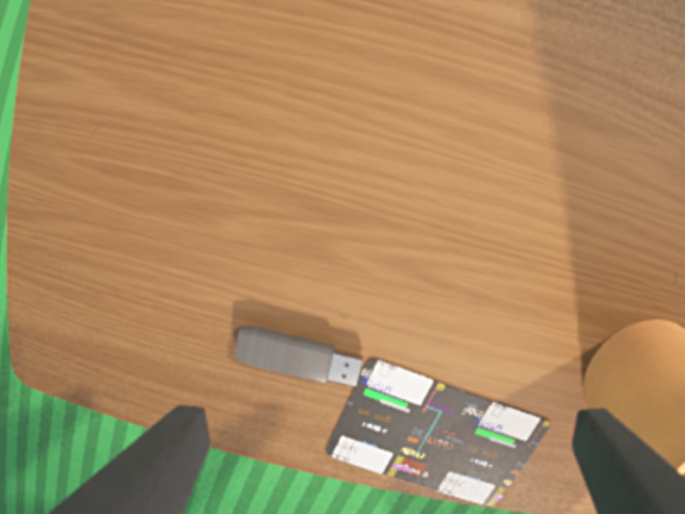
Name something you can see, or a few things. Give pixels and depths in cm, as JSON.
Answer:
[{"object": "USB stick", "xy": [296, 355], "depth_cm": 21.5}, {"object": "card", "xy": [433, 433], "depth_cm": 22.9}]

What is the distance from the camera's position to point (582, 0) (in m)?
0.169

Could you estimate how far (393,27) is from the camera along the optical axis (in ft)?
0.591

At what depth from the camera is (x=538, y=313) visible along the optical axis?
20.8 centimetres

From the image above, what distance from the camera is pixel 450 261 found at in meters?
0.205

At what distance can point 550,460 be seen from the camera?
230 millimetres

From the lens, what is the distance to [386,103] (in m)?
0.189

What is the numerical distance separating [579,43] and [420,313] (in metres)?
0.117

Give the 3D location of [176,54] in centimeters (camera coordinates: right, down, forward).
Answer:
(-6.1, -7.3, 18.9)

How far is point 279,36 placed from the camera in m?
0.184

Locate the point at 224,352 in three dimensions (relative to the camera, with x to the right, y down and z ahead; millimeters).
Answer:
(-49, 39, 226)

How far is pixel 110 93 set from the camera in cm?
19.6
